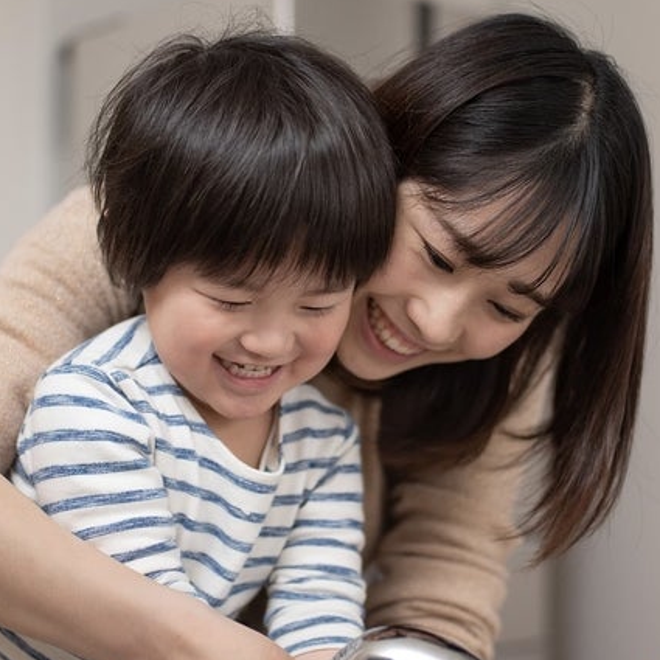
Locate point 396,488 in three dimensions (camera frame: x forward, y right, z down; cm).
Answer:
(115, 6, 14)

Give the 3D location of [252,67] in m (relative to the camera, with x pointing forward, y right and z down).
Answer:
(0.86, -0.05, -0.17)

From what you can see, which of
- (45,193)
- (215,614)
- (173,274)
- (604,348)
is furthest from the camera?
(45,193)

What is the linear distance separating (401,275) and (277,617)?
249mm

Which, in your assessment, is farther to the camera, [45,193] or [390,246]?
[45,193]

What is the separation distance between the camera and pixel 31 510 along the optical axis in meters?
0.77

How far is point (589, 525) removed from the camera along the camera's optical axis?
103 cm

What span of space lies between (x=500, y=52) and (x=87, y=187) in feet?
1.08

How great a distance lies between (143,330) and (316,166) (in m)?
0.17

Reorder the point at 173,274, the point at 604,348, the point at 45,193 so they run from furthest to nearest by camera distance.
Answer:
1. the point at 45,193
2. the point at 604,348
3. the point at 173,274

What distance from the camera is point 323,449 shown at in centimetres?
97

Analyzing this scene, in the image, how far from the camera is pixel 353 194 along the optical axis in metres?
0.83

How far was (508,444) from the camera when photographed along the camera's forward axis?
112 centimetres

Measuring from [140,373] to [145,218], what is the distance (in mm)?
102

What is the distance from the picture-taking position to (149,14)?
119 inches

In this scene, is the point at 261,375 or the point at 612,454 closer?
the point at 261,375

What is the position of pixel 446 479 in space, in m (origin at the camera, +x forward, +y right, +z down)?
(1.13, 0.10, 0.13)

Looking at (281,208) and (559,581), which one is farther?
(559,581)

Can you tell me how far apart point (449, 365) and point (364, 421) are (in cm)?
9

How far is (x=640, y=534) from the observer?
317cm

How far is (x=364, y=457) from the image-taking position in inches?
44.0

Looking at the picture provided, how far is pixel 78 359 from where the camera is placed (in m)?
0.86

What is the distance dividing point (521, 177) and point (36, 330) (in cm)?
36
